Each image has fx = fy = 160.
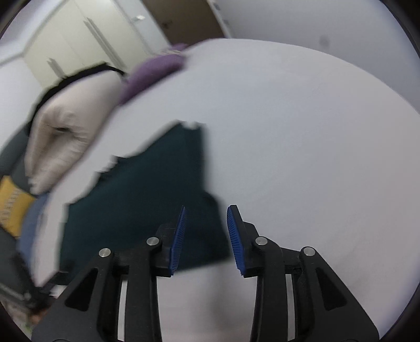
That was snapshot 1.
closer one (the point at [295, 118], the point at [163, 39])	point at [295, 118]
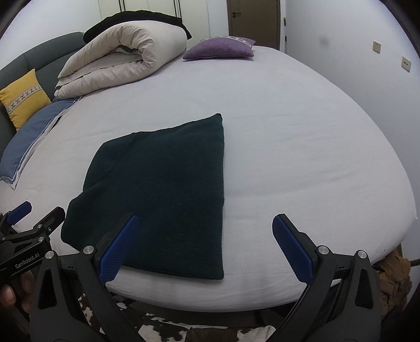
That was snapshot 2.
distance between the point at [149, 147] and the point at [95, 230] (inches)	6.5
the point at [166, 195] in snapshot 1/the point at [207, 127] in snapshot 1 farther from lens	point at [207, 127] in snapshot 1
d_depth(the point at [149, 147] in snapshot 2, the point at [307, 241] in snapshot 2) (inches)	7.8
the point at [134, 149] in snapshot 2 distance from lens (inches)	10.7
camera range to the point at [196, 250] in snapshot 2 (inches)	6.4
